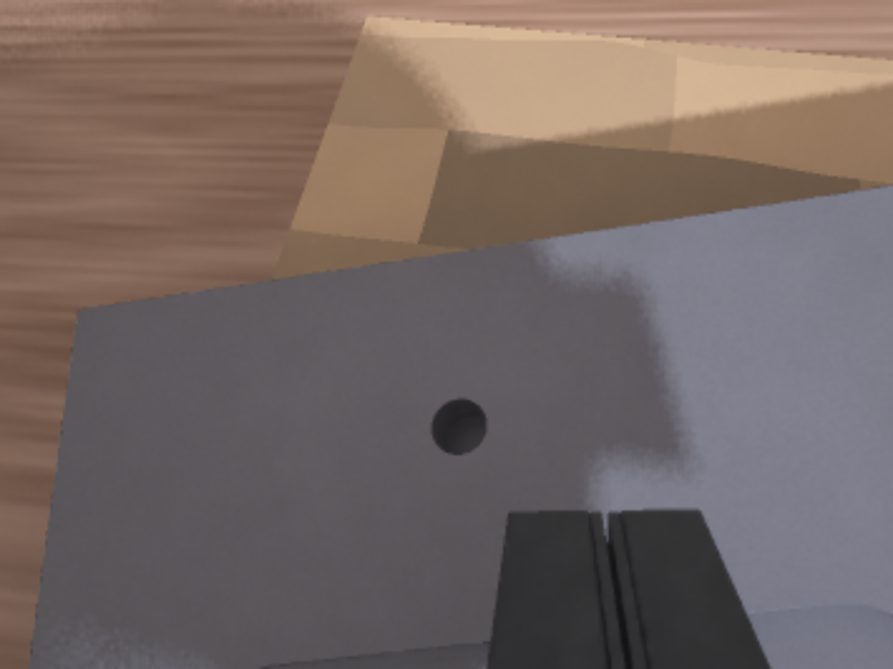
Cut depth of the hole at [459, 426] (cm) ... 1
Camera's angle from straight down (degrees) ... 24
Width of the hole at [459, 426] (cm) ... 1
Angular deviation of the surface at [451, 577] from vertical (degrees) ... 90
